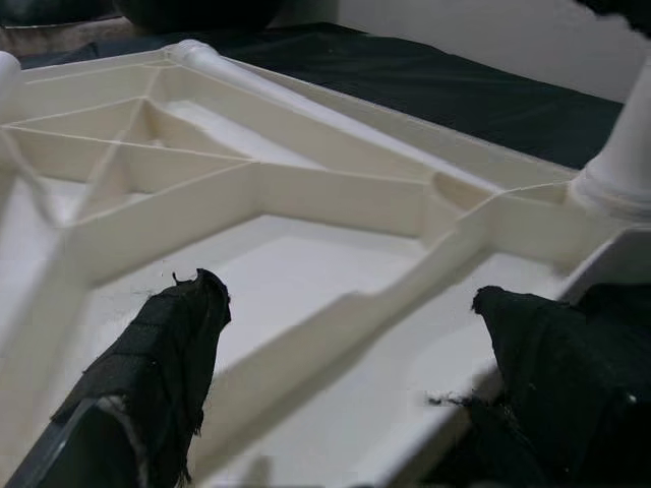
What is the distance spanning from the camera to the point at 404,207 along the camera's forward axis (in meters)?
0.225

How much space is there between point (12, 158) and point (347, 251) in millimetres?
250

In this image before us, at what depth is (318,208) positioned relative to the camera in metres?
0.241

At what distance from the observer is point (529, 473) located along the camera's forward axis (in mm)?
77

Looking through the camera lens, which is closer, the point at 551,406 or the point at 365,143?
the point at 551,406

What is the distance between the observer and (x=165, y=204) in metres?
0.227

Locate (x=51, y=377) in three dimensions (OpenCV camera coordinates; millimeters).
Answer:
(-108, 51, 161)

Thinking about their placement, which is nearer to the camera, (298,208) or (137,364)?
(137,364)

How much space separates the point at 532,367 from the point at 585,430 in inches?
0.62

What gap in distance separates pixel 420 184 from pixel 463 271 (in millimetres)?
49

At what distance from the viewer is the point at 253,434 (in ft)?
0.461

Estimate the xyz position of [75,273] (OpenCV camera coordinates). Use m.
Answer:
(-0.124, 0.014, 0.202)

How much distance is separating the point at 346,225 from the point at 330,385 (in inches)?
4.22

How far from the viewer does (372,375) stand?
158 millimetres

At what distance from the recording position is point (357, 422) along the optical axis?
0.464 ft

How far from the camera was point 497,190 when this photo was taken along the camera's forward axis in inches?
8.68

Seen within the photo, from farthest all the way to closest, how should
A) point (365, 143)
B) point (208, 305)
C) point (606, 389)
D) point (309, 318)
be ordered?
point (365, 143) → point (309, 318) → point (208, 305) → point (606, 389)

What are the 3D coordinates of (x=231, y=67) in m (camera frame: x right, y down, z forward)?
(-0.095, -0.170, 0.396)

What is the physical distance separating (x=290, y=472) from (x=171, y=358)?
0.259ft

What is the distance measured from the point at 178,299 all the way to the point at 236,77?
1.132ft

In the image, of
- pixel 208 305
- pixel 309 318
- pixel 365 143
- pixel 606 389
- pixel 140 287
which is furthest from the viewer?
pixel 365 143

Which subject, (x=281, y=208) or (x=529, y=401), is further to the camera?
(x=281, y=208)

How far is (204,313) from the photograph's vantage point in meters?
0.090
